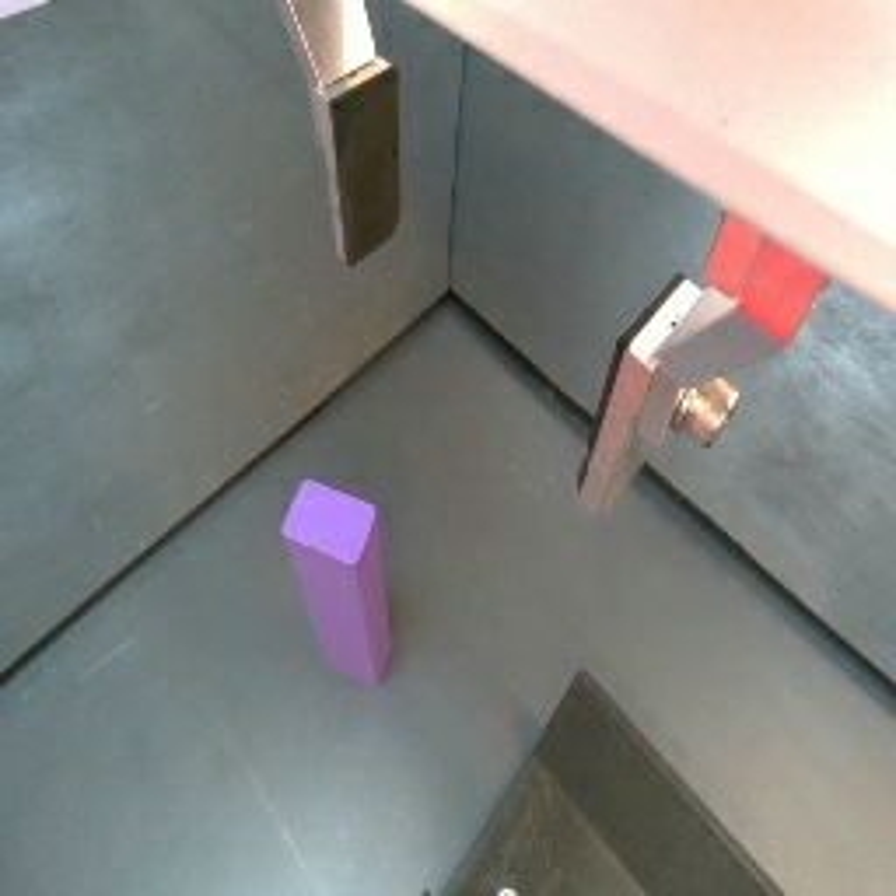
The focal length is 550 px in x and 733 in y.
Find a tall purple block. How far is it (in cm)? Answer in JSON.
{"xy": [334, 540], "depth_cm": 20.7}
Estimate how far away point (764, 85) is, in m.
0.064
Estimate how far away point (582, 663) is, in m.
0.289
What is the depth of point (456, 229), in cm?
41.0
